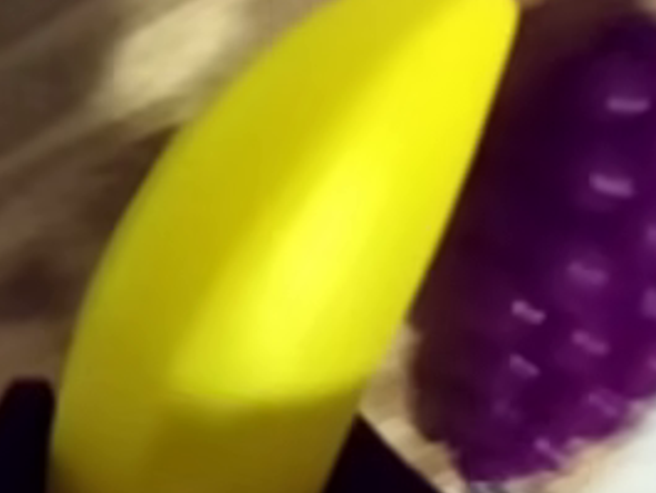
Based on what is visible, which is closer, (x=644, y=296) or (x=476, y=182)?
(x=644, y=296)

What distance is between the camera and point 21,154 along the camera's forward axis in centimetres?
19.1

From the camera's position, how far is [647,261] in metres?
0.19

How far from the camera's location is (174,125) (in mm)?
199

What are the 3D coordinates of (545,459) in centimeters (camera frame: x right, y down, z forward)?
(5.3, 5.0, 22.0)

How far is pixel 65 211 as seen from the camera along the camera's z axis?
0.655 feet

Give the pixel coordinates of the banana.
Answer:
(285,248)

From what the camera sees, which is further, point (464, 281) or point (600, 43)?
point (464, 281)

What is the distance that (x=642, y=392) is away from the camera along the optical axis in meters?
0.20

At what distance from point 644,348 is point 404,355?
69mm

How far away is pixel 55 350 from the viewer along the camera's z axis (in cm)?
21.2

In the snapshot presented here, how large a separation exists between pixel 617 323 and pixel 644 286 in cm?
1.0

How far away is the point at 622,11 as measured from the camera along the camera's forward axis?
0.727 ft

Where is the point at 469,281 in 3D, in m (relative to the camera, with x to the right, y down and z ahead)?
(0.032, 0.008, 0.216)

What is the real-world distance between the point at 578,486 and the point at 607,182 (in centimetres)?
11.9

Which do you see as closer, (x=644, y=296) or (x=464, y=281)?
(x=644, y=296)

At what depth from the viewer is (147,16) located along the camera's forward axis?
18.8 centimetres
